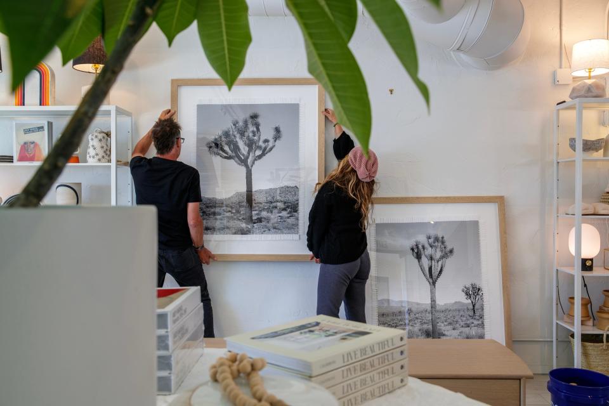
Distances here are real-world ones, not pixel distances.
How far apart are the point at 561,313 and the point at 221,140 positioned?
271 centimetres

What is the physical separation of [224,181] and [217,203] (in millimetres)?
168

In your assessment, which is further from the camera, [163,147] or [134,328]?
[163,147]

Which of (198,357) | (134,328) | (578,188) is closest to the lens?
(134,328)

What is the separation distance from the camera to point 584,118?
3592 millimetres

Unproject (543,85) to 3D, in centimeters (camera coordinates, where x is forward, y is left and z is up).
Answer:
(356, -169, 83)

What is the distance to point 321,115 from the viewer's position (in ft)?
11.7

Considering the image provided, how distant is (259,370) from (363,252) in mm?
2684

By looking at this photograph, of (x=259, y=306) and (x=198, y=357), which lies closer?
(x=198, y=357)

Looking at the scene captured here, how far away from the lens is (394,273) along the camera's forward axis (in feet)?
11.6

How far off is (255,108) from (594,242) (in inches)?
96.9

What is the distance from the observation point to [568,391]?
244 centimetres

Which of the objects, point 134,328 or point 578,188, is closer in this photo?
point 134,328

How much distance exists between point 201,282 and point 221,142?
3.28 feet

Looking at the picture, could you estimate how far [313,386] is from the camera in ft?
2.06

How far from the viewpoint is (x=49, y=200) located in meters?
3.71

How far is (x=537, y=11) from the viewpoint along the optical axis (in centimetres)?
356

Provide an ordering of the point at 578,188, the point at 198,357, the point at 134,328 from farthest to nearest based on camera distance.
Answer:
the point at 578,188 > the point at 198,357 > the point at 134,328

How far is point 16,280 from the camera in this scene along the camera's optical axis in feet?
1.17

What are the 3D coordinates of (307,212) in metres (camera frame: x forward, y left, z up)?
(3.56, -0.02, -0.07)

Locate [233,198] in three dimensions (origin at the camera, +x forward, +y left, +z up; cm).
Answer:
(360, 51, 3)

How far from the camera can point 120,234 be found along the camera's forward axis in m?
0.40

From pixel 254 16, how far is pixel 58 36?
3547mm
